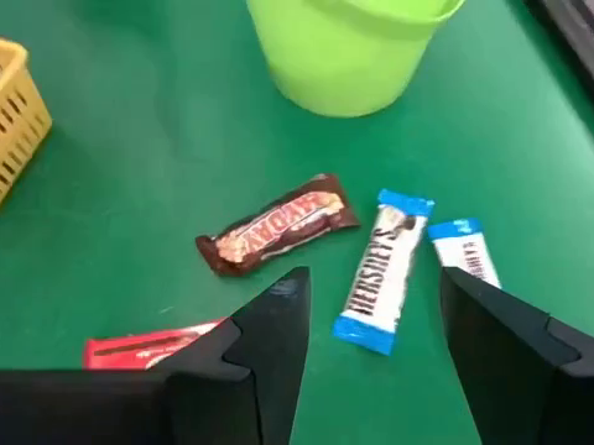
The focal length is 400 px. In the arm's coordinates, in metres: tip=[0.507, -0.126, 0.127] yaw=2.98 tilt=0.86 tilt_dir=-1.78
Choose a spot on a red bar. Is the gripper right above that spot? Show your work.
Red bar: pixel (151, 350)
Going straight down, the gripper lands at: (356, 362)
Error right in the picture: about -0.104 m
Error up in the picture: about 0.001 m
Picture right, in the arm's axes = (cos(yaw), sin(yaw)) = (cos(2.98), sin(2.98)) = (-0.987, 0.161)
Picture up, in the arm's axes = (-sin(yaw), cos(yaw)) = (-0.161, -0.987)
Move = error right * picture right + error up * picture up = -0.104 * (-0.987, 0.161) + 0.001 * (-0.161, -0.987) = (0.102, -0.018) m
New position = tip + move = (0.507, -0.126) + (0.102, -0.018) = (0.609, -0.144) m
Length of the move = sqrt(0.102^2 + (-0.018)^2) = 0.104 m
Lined up (within 0.02 m)? 0.104 >= 0.02, so no
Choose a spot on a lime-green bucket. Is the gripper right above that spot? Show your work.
Lime-green bucket: pixel (348, 46)
Going straight down, the gripper lands at: (356, 362)
Error right in the picture: about -0.009 m
Error up in the picture: about 0.147 m
Picture right, in the arm's axes = (cos(yaw), sin(yaw)) = (cos(2.98), sin(2.98)) = (-0.987, 0.161)
Picture up, in the arm's axes = (-sin(yaw), cos(yaw)) = (-0.161, -0.987)
Move = error right * picture right + error up * picture up = -0.009 * (-0.987, 0.161) + 0.147 * (-0.161, -0.987) = (-0.015, -0.147) m
New position = tip + move = (0.507, -0.126) + (-0.015, -0.147) = (0.492, -0.273) m
Length of the move = sqrt((-0.015)^2 + (-0.147)^2) = 0.148 m
Lined up (within 0.02 m)? 0.148 >= 0.02, so no
